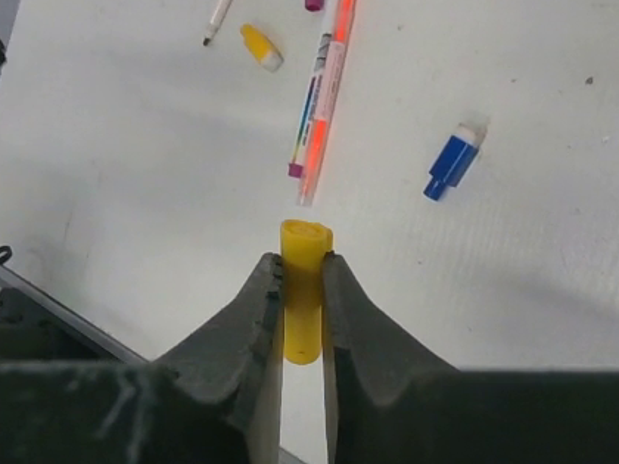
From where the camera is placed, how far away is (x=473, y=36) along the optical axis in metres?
0.294

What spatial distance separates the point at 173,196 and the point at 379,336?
34.8 cm

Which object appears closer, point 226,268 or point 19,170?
point 226,268

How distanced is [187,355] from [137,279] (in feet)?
1.201

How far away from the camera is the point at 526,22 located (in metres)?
0.278

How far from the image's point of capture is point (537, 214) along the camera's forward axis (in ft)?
0.874

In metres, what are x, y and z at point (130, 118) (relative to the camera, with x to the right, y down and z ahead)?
(-0.146, -0.093, 0.462)

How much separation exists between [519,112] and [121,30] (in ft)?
1.168

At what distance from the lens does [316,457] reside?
323 millimetres

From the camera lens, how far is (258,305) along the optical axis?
107mm

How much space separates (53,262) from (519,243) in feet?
1.311

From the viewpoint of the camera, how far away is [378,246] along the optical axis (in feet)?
1.032

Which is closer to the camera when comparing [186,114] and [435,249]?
[435,249]

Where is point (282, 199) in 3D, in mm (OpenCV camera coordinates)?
(-17, -21, 358)

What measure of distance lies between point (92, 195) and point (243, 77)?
0.183 meters

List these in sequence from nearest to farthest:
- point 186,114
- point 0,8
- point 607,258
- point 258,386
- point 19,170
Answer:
point 258,386
point 607,258
point 186,114
point 19,170
point 0,8

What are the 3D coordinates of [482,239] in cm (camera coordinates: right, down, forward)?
(8.5, 0.3, 28.1)

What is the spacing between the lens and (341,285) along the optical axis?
12.1 centimetres

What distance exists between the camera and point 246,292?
0.117m

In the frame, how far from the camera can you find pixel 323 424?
323mm

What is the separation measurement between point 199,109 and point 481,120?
0.693 ft

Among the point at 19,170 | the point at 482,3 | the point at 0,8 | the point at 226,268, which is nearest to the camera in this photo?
the point at 482,3

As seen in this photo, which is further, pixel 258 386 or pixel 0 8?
pixel 0 8
